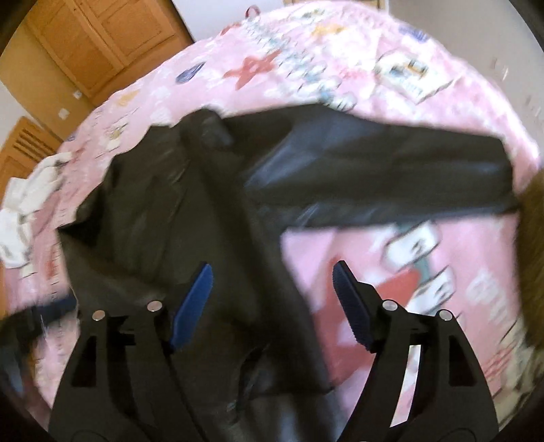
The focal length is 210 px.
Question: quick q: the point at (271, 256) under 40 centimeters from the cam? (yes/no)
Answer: Yes.

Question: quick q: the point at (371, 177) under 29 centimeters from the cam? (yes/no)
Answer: Yes.

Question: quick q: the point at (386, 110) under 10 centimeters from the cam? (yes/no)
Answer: No.

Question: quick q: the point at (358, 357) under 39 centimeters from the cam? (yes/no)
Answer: Yes.

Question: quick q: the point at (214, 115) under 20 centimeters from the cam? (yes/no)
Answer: No.

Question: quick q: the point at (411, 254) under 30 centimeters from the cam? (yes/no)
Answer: Yes.

